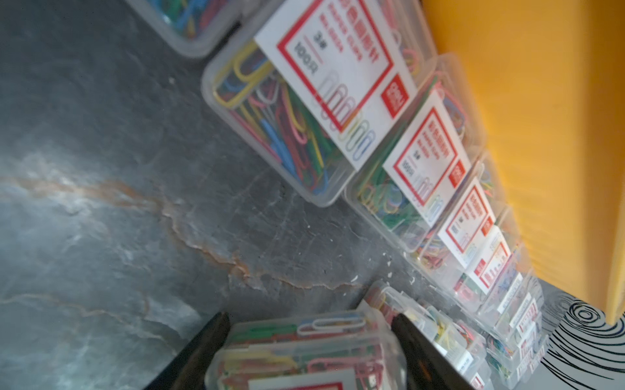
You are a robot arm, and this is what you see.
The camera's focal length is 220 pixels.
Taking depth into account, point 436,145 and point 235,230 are 9.0 cm apart.
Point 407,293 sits 15.8 cm from the camera.
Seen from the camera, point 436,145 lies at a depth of 9.2 cm.
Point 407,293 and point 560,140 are 11.6 cm apart.
